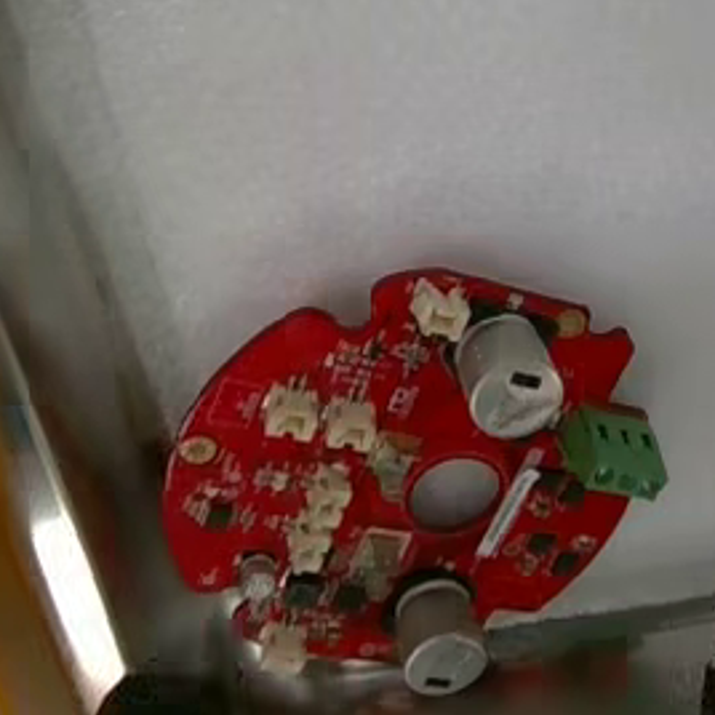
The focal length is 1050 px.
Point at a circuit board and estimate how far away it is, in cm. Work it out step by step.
Location: (310, 468)
Opposite edges: (168, 543), (613, 392)
Size in pixels = √((613 − 168)² + (543 − 392)²) = 470 px
Physical size ≈ 8.7 cm
Depth = focal length × physical size / size in pixels = 1050 × 8.7 / 470 = 19.4 cm
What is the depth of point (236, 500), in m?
0.190
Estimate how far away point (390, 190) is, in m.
0.183
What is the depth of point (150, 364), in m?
0.191
